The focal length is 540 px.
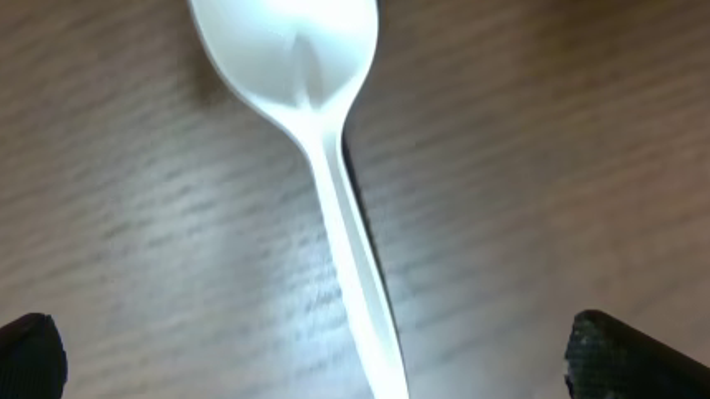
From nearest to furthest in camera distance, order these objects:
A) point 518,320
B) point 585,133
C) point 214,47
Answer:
1. point 214,47
2. point 585,133
3. point 518,320

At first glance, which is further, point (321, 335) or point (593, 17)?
point (321, 335)

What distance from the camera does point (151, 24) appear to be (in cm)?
11.8

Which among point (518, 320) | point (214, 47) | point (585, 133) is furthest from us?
point (518, 320)

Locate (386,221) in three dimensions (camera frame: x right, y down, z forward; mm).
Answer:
(8, 5, 143)

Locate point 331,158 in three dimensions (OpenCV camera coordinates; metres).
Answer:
(-0.006, -0.010, 0.131)

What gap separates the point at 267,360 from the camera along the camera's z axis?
165 mm

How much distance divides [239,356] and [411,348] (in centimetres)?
5.2

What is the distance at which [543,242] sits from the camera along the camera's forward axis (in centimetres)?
14.7

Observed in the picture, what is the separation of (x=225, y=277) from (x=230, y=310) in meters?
0.012

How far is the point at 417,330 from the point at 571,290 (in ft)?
0.142

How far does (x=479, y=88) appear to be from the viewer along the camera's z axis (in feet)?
0.417

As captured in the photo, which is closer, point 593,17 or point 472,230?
point 593,17

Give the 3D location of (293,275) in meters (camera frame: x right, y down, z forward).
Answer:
(-0.017, 0.021, 0.151)

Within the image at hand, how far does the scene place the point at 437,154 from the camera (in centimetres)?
13.5

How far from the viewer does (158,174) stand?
0.136m

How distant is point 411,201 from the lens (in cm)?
14.0

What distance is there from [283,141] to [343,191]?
0.065 ft

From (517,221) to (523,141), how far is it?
0.022 metres

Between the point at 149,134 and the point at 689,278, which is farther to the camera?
the point at 689,278

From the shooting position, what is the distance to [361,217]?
0.467 feet

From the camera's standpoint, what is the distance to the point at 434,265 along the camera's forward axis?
0.491 ft

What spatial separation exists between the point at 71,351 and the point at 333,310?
0.084 m
